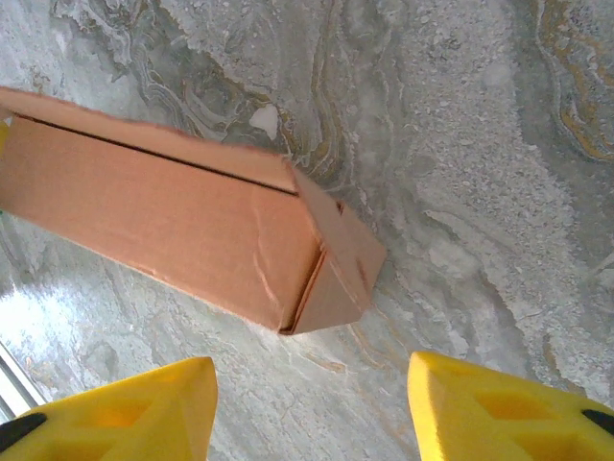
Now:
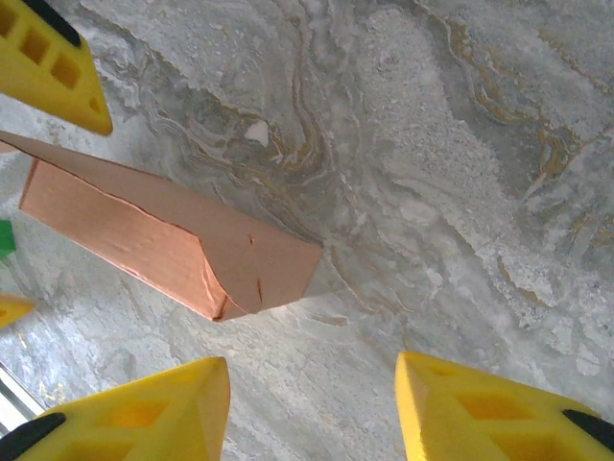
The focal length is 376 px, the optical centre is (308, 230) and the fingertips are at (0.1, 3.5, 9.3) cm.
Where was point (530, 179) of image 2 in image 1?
[612, 243]
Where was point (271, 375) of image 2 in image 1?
[254, 406]
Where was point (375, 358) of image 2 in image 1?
[371, 417]
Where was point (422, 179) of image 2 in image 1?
[464, 216]
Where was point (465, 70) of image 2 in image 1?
[553, 72]
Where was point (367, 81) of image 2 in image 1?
[413, 69]
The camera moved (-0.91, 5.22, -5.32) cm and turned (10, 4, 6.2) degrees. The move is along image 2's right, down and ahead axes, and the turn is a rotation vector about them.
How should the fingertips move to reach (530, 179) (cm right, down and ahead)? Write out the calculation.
Match in image 1: (612, 243)
Lens distortion: small
Without the rotation = (612, 243) rotated by (-10, -4, -6.2) degrees = (578, 277)
Shift in y = 277 − 179 = 98 px
Pixels from centre = 277 − 230 = 47 px
Depth = (focal length × move down − pixels from centre × move ahead) ÷ shift = (376 × 5.22 − 47 × (-5.32)) ÷ 98 = (1962.72 − (-250.04)) ÷ 98 = 2212.76 ÷ 98 = 22.6 cm
Right of the camera ≈ 13.5 cm
Down from the camera ≈ -3.1 cm
Offset = (right, down, depth) − fingertips = (13.5, -3.1, 22.6) − (0.1, 3.5, 9.3) = (13.4, -6.6, 13.3) cm
Between the fingers? no
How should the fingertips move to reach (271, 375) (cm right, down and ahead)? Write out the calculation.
Match in image 1: (254, 406)
Lens distortion: small
Without the rotation = (254, 406) rotated by (-10, -4, -6.2) degrees = (245, 504)
Shift in y = 504 − 375 = 129 px
Pixels from centre = 504 − 230 = 274 px
Depth = (focal length × move down − pixels from centre × move ahead) ÷ shift = (376 × 5.22 − 274 × (-5.32)) ÷ 129 = (1962.72 − (-1457.68)) ÷ 129 = 3420.4 ÷ 129 = 26.5 cm
Right of the camera = (x − centre x) × depth ÷ focal length = (271 − 308) × 26.5 ÷ 376 = -2.6 cm
Down from the camera = (y − centre y) × depth ÷ focal length = (375 − 230) × 26.5 ÷ 376 = 10.2 cm
Offset = (right, down, depth) − fingertips = (-2.6, 10.2, 26.5) − (0.1, 3.5, 9.3) = (-2.7, 6.7, 17.2) cm
Between the fingers? no
